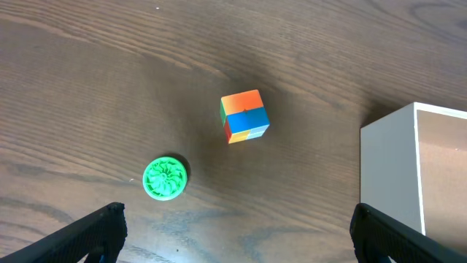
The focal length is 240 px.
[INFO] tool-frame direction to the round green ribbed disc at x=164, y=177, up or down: down
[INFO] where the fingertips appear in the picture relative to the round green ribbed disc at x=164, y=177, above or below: below
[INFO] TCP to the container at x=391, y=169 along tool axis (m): 0.159
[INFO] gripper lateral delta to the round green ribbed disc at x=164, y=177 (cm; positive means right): -8.4
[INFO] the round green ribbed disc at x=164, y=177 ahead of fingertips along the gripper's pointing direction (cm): 15.8
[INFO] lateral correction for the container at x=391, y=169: right
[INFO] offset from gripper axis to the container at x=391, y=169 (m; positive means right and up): (0.184, -0.090)
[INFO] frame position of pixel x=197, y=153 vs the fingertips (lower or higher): higher
